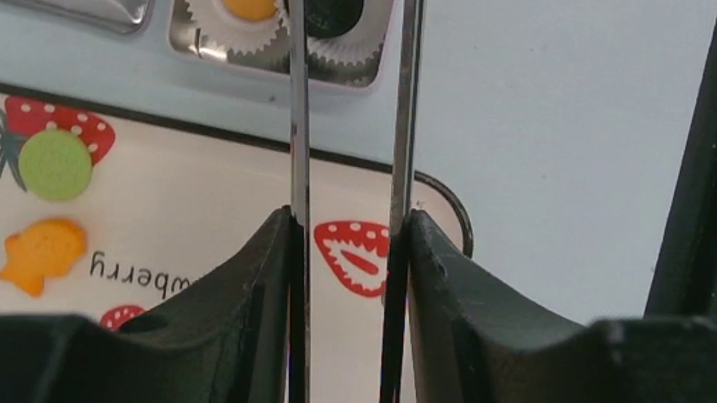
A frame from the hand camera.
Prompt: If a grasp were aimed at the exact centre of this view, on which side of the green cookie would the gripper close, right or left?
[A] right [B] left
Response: [A] right

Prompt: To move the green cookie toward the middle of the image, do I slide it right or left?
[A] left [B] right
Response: [B] right

